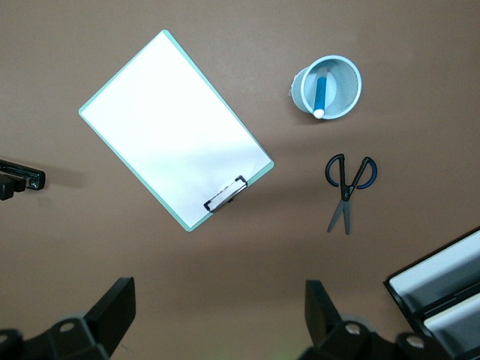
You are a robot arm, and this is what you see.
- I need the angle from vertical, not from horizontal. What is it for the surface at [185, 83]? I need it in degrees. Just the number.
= 90
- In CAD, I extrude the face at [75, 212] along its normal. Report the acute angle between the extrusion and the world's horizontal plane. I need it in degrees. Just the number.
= 90
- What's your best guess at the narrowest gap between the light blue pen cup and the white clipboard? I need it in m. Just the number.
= 0.093
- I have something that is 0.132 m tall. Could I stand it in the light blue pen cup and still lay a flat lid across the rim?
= No.
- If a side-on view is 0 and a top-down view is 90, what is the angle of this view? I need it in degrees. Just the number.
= 76
